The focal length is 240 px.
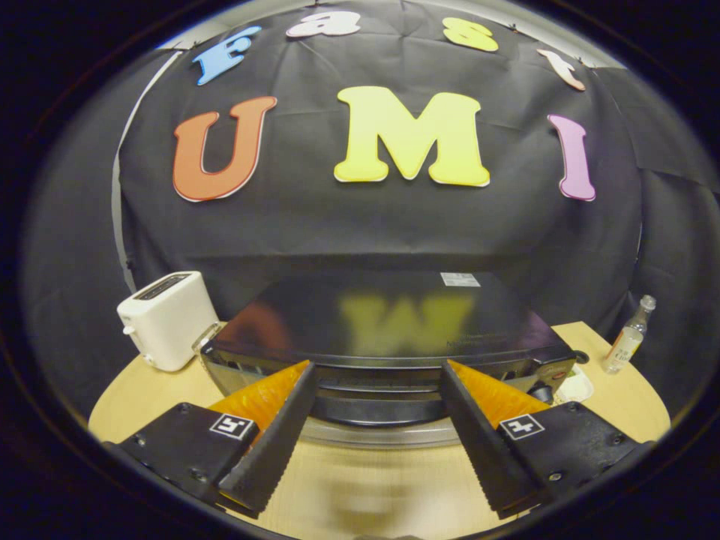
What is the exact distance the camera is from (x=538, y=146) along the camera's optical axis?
1.354 ft

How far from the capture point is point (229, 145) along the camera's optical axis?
1.472ft

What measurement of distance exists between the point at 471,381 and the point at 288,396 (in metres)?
0.099

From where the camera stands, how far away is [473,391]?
99mm

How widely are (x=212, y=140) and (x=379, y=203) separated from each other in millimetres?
485

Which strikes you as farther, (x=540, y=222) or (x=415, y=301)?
(x=540, y=222)

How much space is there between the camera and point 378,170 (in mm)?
476

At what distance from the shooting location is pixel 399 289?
0.295 m

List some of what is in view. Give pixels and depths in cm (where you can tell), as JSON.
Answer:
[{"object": "oven", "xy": [386, 322], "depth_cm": 22.3}, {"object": "table", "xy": [375, 479]}]

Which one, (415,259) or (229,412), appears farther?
(415,259)

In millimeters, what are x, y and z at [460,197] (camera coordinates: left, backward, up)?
(-221, -482, 187)

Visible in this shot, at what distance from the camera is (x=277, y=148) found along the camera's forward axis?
45.9 centimetres

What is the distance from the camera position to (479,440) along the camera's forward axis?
63mm

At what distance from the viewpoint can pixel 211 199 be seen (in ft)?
1.584

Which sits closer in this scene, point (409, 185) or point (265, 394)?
point (265, 394)

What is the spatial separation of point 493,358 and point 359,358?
10.5cm

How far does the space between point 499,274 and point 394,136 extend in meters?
0.448

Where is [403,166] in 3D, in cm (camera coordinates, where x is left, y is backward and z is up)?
(-8.8, -47.2, 25.6)
